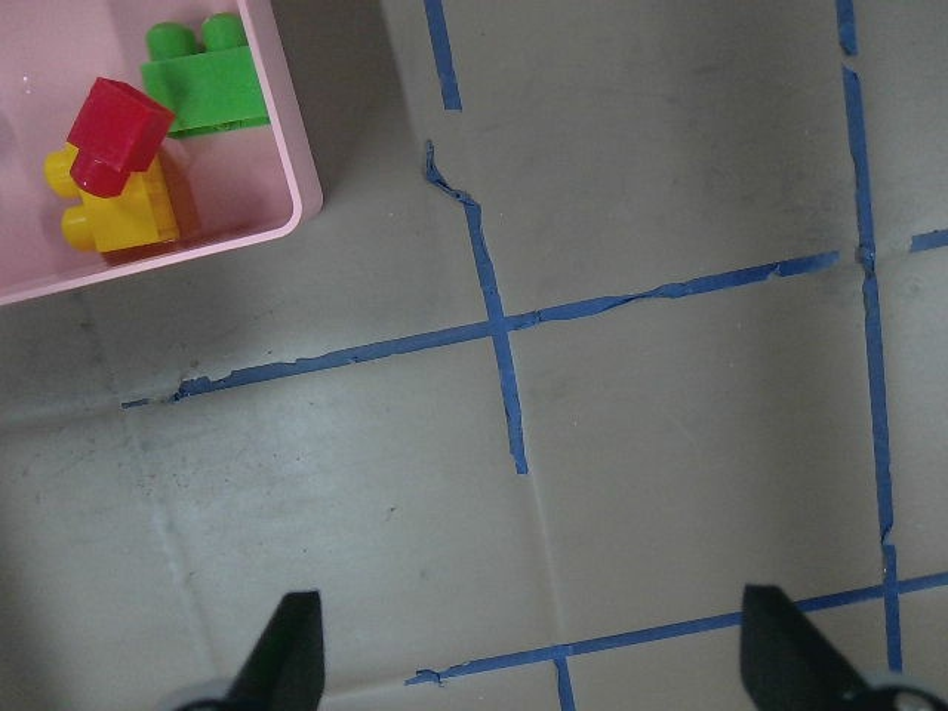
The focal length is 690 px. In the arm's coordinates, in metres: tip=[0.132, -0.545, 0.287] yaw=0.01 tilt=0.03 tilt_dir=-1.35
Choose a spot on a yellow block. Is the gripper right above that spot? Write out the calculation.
Yellow block: pixel (137, 218)
Spot straight below the gripper: (493, 379)
Gap right in the picture ~ -0.203 m
Gap up in the picture ~ 0.105 m
Picture right, in the arm's axes = (cos(yaw), sin(yaw)) = (cos(0.01), sin(0.01)) = (1.000, 0.010)
Picture up, in the arm's axes = (-sin(yaw), cos(yaw)) = (-0.010, 1.000)
Move = gap right * picture right + gap up * picture up = -0.203 * (1.000, 0.010) + 0.105 * (-0.010, 1.000) = (-0.204, 0.103) m
Goal = tip + move = (0.132, -0.545) + (-0.204, 0.103) = (-0.072, -0.442) m
Distance to move = sqrt((-0.204)**2 + 0.103**2) = 0.229 m
Lined up (within 0.02 m)? 0.229 >= 0.02, so no
